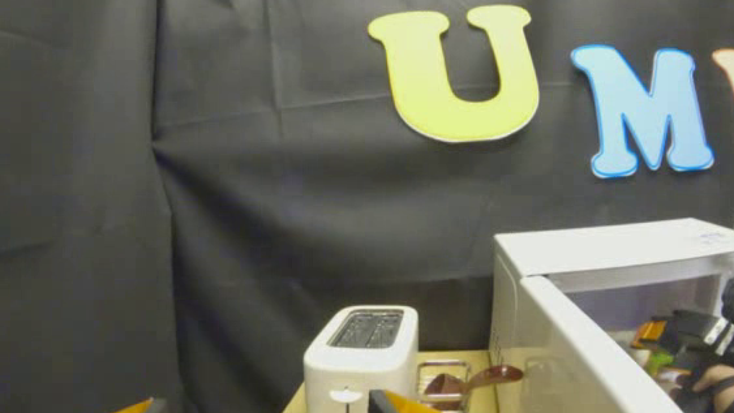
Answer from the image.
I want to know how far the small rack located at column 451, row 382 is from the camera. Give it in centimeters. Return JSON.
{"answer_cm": 53}
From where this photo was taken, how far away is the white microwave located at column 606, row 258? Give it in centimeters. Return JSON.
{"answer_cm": 49}
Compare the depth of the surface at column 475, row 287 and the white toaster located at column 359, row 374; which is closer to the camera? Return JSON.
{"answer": "white toaster located at column 359, row 374"}
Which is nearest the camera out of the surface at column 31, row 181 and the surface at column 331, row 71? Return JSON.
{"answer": "surface at column 31, row 181"}
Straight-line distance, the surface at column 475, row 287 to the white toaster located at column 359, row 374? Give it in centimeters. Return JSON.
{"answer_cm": 42}
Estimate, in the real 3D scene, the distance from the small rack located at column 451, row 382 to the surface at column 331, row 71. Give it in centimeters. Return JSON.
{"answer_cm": 70}
